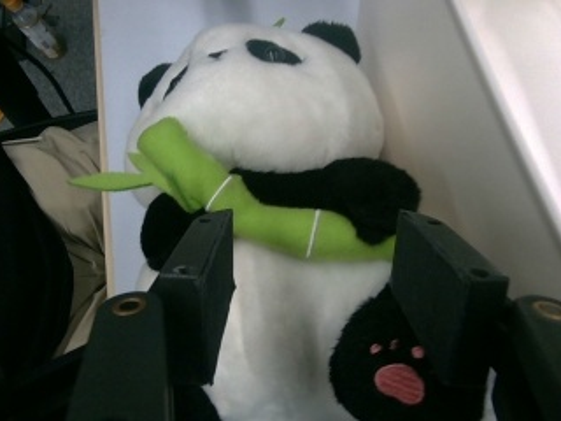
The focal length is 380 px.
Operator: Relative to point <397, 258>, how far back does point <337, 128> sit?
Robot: Depth difference is 0.073 metres.
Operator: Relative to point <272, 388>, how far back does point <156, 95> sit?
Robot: Depth difference is 0.057 metres.
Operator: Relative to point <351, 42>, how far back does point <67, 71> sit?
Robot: Depth difference is 0.928 metres.
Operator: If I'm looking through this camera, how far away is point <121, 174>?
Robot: Maybe 0.152 metres.
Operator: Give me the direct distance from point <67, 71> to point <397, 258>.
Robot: Close to 1.324 metres.
